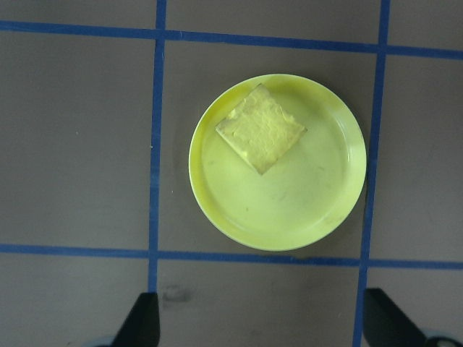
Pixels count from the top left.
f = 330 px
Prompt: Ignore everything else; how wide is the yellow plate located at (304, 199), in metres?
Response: 0.184 metres

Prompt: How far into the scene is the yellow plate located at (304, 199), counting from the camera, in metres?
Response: 0.362 metres

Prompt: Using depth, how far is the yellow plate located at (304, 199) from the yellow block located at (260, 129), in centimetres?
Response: 9.3 centimetres

